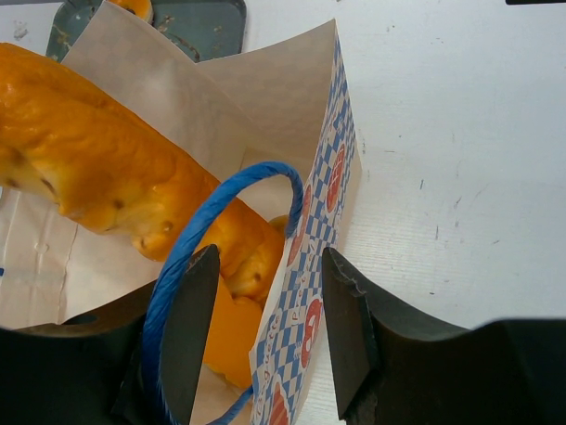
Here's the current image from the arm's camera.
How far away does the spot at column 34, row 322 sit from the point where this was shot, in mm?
About 231 mm.
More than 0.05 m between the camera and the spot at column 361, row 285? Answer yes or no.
Yes.
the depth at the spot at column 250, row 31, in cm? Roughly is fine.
About 51 cm.
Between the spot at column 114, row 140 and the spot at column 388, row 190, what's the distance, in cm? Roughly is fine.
About 33 cm.
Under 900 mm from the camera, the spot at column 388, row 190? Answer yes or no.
Yes.
